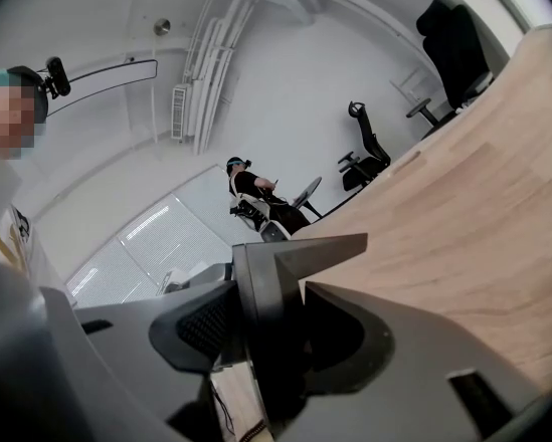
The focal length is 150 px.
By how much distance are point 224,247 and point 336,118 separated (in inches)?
97.06

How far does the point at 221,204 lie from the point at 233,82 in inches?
83.25

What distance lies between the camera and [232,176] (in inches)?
60.81

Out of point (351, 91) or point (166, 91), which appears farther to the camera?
point (166, 91)

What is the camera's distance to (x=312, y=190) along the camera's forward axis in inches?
67.34

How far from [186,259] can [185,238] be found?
0.322m

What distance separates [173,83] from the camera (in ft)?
5.229

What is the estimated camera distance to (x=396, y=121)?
1.319 metres

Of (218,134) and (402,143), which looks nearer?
(402,143)

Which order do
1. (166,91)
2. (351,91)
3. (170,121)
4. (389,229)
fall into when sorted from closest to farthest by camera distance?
(389,229) → (351,91) → (166,91) → (170,121)

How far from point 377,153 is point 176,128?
9.266 ft

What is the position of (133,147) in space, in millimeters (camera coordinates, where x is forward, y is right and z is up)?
(1882, -2510, 1263)

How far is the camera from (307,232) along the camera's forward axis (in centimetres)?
75.4

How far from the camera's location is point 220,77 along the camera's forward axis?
1624mm

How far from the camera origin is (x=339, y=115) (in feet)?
5.272

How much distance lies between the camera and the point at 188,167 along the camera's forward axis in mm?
2540

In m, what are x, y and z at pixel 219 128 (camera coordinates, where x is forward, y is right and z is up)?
(2.582, -1.104, 1.826)

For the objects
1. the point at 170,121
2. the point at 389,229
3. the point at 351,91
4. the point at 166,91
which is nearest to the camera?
the point at 389,229

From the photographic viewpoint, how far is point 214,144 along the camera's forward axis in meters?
2.880

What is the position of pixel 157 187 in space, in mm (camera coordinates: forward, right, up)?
(2133, -2001, 544)

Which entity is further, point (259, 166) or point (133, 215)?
point (259, 166)

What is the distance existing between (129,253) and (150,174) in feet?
4.584

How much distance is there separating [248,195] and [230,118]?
75.61 inches
